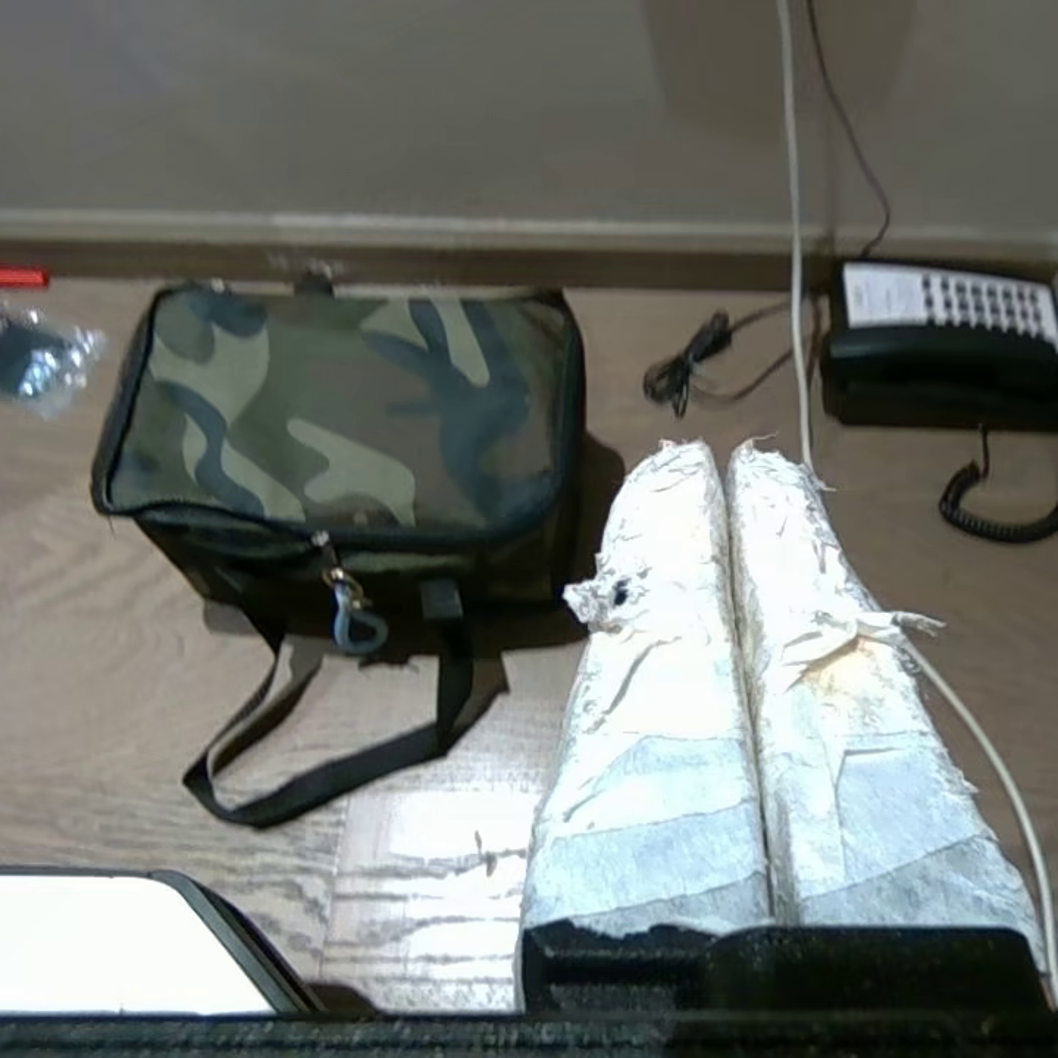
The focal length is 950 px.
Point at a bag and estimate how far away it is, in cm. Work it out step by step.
Pixel: (337, 460)
Opposite edges: (329, 800), (342, 298)
Apparent size = sqrt((342 - 329)**2 + (800 - 298)**2) = 502 px
Actual size ~ 37.1 cm
Depth = focal length * actual size / apparent size = 950 * 37.1 / 502 = 70.2 cm
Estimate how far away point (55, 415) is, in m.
0.877
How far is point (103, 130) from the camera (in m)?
0.810
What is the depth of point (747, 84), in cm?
75.4
